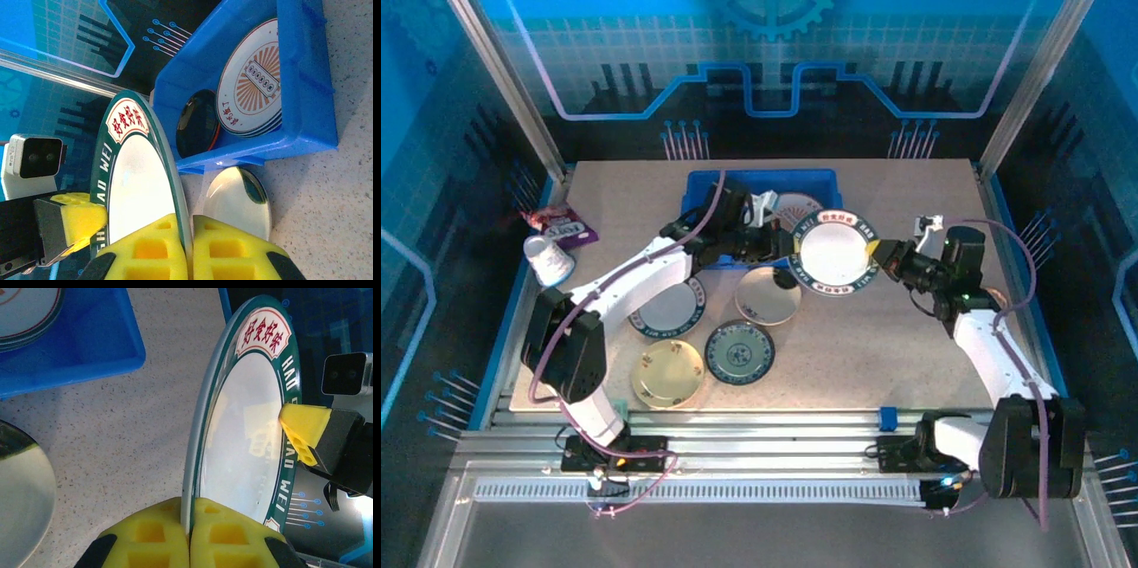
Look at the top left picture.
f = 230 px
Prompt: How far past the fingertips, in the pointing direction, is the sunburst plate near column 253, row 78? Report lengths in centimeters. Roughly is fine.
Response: Approximately 30 centimeters.

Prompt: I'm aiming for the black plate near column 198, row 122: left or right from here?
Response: Right.

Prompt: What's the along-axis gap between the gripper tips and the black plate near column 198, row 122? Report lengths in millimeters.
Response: Approximately 367 millimeters.

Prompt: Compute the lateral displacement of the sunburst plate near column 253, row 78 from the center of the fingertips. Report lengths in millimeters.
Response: Right: 102 millimeters.

